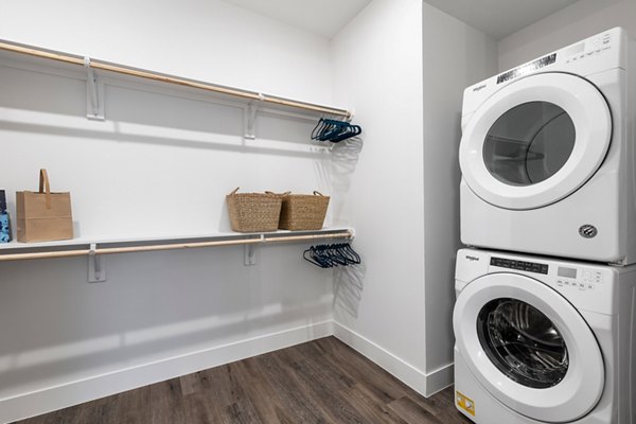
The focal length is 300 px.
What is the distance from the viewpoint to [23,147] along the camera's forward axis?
1370 mm

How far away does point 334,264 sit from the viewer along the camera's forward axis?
2025 mm

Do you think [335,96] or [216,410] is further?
[335,96]

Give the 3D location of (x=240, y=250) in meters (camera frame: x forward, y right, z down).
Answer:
(1.88, -0.49, 0.25)

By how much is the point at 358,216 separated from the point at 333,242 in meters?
0.29

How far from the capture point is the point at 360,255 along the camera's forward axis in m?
1.97

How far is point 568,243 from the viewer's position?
101cm

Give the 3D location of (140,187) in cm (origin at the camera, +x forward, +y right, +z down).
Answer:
(161, -96, -14)

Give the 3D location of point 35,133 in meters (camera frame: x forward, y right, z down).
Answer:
(1.39, -1.32, -0.37)

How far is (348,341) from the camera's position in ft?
6.75

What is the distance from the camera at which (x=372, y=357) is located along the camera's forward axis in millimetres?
1848

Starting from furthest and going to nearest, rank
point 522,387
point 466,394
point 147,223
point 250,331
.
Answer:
point 250,331
point 147,223
point 466,394
point 522,387

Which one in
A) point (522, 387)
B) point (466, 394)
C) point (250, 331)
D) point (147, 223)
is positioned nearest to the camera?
point (522, 387)

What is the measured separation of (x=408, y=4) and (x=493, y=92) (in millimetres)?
735

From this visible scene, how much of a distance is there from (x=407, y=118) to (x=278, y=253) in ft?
3.83

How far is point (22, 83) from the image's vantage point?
4.45 ft

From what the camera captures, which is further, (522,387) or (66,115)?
(66,115)

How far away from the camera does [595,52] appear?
3.16 ft

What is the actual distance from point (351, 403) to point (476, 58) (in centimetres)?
202

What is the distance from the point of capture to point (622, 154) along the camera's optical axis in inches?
36.4

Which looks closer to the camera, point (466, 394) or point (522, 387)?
point (522, 387)

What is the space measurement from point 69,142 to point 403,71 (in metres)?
1.74

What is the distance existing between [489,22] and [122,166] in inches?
85.9
